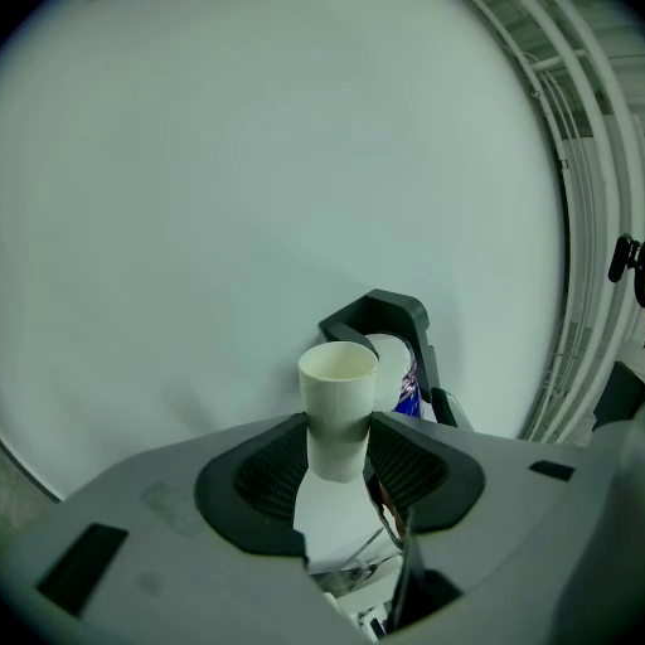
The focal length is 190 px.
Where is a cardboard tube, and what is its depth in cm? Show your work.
Location: (335, 373)
Edges: (305, 411), (371, 411)
Size in the image = 371 - 305 = 66 px
Actual size ~ 3.4 cm
Distance from the camera = focal length * actual size / size in the image = 190 * 3.4 / 66 = 9.8 cm
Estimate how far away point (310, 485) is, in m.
0.339
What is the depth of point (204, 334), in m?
0.201
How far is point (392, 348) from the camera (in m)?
0.175
